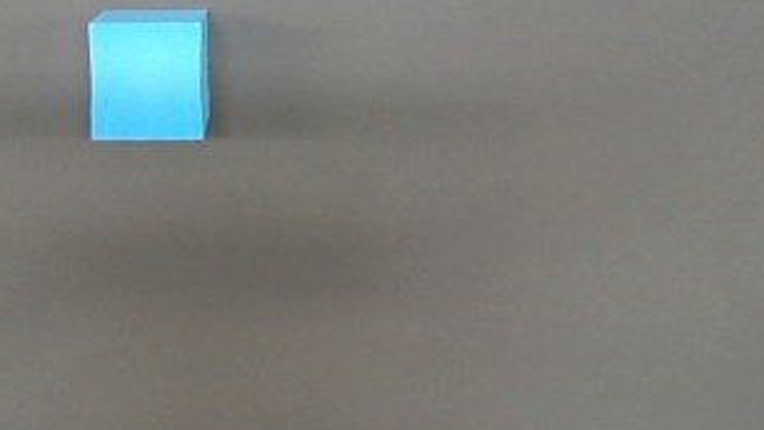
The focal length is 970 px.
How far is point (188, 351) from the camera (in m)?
0.59
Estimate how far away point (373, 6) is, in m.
0.54
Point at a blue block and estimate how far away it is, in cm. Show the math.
Position in the image: (148, 53)
Edges: (148, 11), (148, 138)
Apparent size = 138 - 11 = 127 px
Actual size ≈ 6.5 cm
Distance from the camera = focal length × actual size / apparent size = 970 × 6.5 / 127 = 49.6 cm
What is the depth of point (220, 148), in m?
0.56
